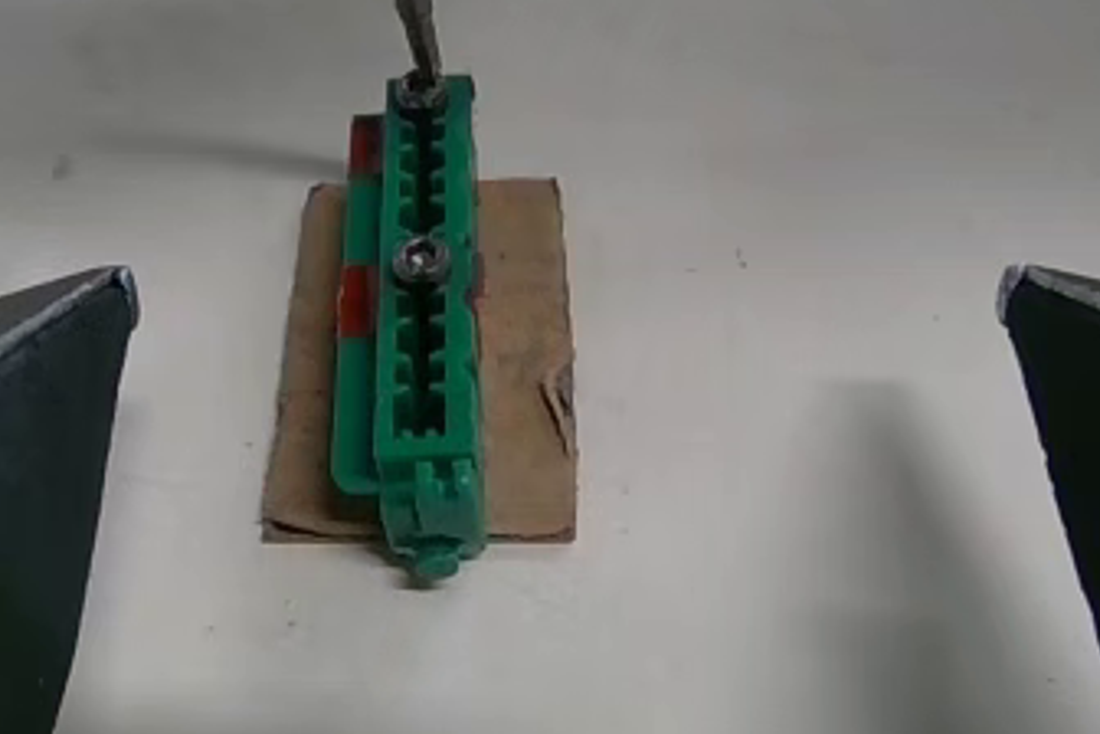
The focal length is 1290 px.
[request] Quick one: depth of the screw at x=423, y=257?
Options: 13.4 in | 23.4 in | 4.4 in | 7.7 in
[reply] 4.4 in
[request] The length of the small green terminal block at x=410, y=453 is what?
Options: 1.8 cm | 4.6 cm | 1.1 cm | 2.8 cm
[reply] 4.6 cm
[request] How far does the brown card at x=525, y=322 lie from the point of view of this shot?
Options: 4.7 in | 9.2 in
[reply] 4.7 in
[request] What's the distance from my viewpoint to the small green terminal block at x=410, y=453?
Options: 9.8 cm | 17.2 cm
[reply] 9.8 cm
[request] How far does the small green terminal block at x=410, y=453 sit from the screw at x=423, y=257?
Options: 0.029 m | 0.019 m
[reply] 0.019 m
